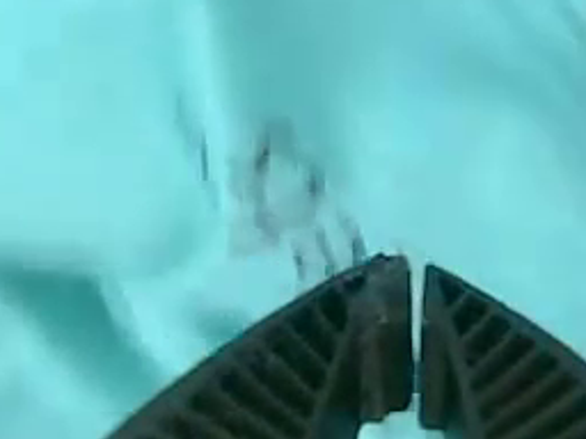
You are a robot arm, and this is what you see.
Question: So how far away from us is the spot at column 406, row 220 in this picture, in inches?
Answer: Approx. 8.1 inches

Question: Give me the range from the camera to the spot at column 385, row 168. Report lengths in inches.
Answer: Approx. 8.0 inches

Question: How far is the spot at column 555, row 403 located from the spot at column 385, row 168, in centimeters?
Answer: Approx. 10.6 centimeters

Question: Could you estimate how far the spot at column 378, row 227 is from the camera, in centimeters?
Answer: Approx. 20.7 centimeters

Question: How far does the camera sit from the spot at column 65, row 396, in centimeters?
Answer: Approx. 22.3 centimeters

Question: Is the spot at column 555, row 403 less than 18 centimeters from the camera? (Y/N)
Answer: Y

